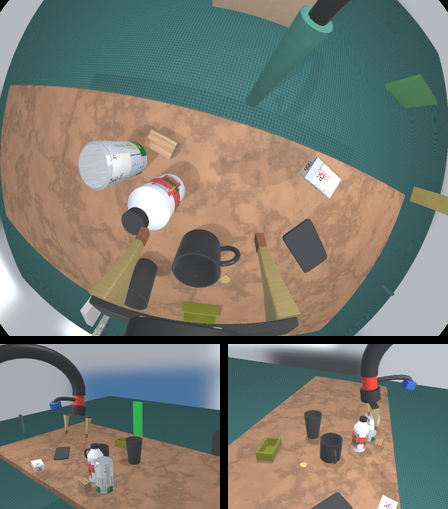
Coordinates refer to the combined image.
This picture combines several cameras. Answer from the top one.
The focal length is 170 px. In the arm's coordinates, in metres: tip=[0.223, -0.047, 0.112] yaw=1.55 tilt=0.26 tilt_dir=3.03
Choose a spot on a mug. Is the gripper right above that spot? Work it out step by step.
Mug: pixel (200, 265)
Where the gripper would land: (210, 186)
Offset right in the image ≈ -0.021 m
Offset up in the image ≈ -0.169 m
Image right, in the arm's axes = (cos(yaw), sin(yaw)) = (cos(1.55), sin(1.55)) = (0.021, 1.000)
Image up, in the arm's axes = (-sin(yaw), cos(yaw)) = (-1.000, 0.021)
Move = offset right × image right + offset up × image up = -0.021 × (0.021, 1.000) + (-0.169) × (-1.000, 0.021) = (0.169, -0.025) m
Target = tip + move = (0.223, -0.047) + (0.169, -0.025) = (0.392, -0.072) m
Length of the move = √(0.169² + (-0.025)²) = 0.171 m
Lined up (within 0.02 m)? 0.171 ≥ 0.02, so no
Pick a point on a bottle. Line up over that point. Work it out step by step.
Bottle: pixel (153, 203)
Where the gripper would land: (210, 186)
Offset right in the image ≈ -0.063 m
Offset up in the image ≈ 0.005 m, ignoring height (the point only appears below the landing spot because of the viewpoint)
Image right, in the arm's axes = (cos(yaw), sin(yaw)) = (cos(1.55), sin(1.55)) = (0.021, 1.000)
Image up, in the arm's axes = (-sin(yaw), cos(yaw)) = (-1.000, 0.021)
Move = offset right × image right + offset up × image up = -0.063 × (0.021, 1.000) + 0.005 × (-1.000, 0.021) = (-0.006, -0.063) m
Target = tip + move = (0.223, -0.047) + (-0.006, -0.063) = (0.217, -0.110) m
Length of the move = √((-0.006)² + (-0.063)²) = 0.063 m
Lined up before the move (within 0.02 m)? 0.063 ≥ 0.02, so no
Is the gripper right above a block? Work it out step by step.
Block: pixel (162, 143)
Where the gripper would land: (210, 186)
Offset right in the image ≈ -0.077 m
Offset up in the image ≈ 0.076 m
Image right, in the arm's axes = (cos(yaw), sin(yaw)) = (cos(1.55), sin(1.55)) = (0.021, 1.000)
Image up, in the arm's axes = (-sin(yaw), cos(yaw)) = (-1.000, 0.021)
Move = offset right × image right + offset up × image up = -0.077 × (0.021, 1.000) + 0.076 × (-1.000, 0.021) = (-0.078, -0.075) m
Target = tip + move = (0.223, -0.047) + (-0.078, -0.075) = (0.145, -0.122) m
Length of the move = √((-0.078)² + (-0.075)²) = 0.108 m
Lined up (within 0.02 m)? 0.108 ≥ 0.02, so no
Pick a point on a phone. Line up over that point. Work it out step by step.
Phone: pixel (305, 246)
Where the gripper would land: (210, 186)
Offset right in the image ≈ 0.209 m
Offset up in the image ≈ -0.139 m
Image right, in the arm's axes = (cos(yaw), sin(yaw)) = (cos(1.55), sin(1.55)) = (0.021, 1.000)
Image up, in the arm's axes = (-sin(yaw), cos(yaw)) = (-1.000, 0.021)
Move = offset right × image right + offset up × image up = 0.209 × (0.021, 1.000) + (-0.139) × (-1.000, 0.021) = (0.143, 0.206) m
Target = tip + move = (0.223, -0.047) + (0.143, 0.206) = (0.366, 0.159) m
Length of the move = √(0.143² + 0.206²) = 0.251 m
Lined up before the move (within 0.02 m)? 0.251 ≥ 0.02, so no
